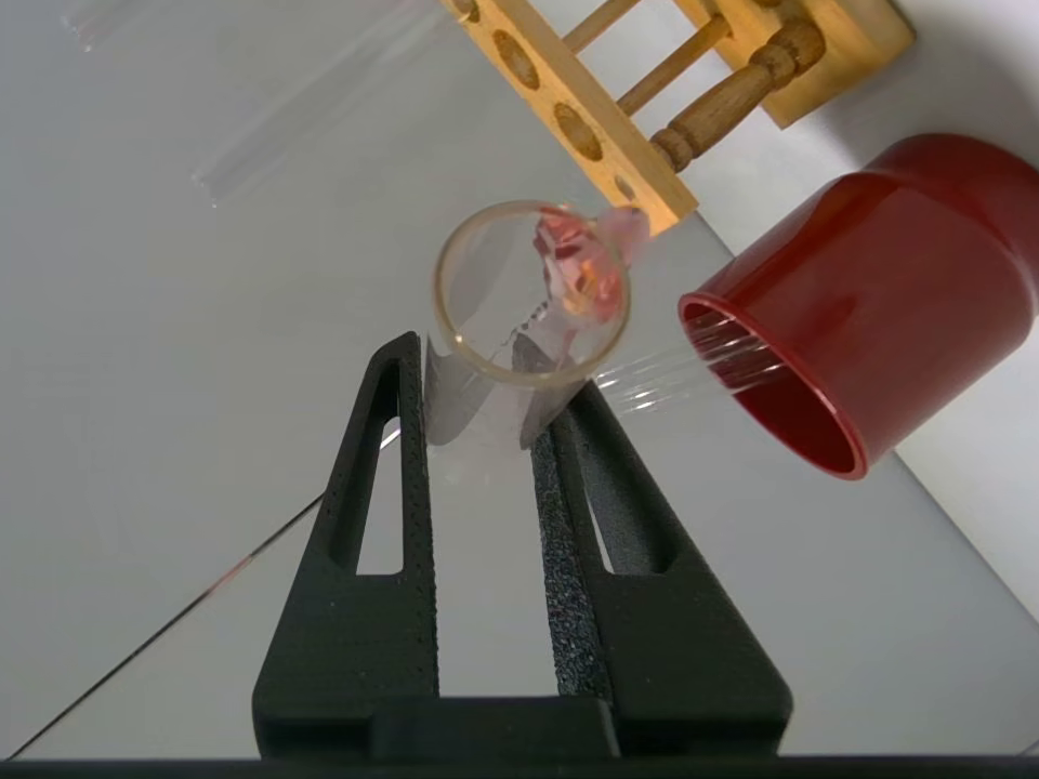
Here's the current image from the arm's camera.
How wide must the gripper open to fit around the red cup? about 7.4 cm
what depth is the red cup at about 20.1 cm
